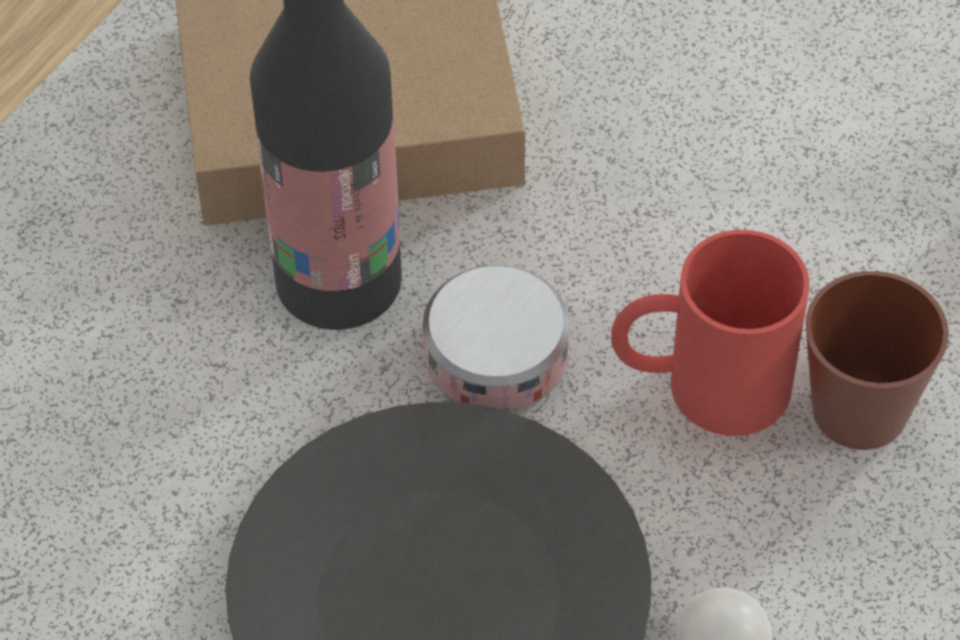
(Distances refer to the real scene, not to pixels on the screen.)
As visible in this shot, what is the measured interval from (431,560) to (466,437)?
0.077 meters

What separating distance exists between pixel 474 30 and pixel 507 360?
9.24 inches

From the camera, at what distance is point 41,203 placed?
5.093 feet

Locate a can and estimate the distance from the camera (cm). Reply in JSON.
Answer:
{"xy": [496, 337], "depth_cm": 145.0}

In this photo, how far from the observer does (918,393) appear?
55.07 inches

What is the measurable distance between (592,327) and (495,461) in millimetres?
116

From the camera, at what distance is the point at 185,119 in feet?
5.215

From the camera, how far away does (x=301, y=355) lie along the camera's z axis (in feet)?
4.876

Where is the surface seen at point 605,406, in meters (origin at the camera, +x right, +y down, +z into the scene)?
(0.072, 0.050, 1.464)

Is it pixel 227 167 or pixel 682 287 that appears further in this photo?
pixel 227 167

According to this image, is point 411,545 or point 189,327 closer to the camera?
point 411,545

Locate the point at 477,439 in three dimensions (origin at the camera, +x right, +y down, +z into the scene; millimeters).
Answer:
(-1, 68, 1435)

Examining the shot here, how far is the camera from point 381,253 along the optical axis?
145.6cm

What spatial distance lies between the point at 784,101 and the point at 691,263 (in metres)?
0.232

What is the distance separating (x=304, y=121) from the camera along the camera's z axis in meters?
1.342

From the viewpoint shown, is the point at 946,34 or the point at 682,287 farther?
the point at 946,34

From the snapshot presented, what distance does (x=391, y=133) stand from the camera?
1.394 meters

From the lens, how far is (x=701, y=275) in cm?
142.6
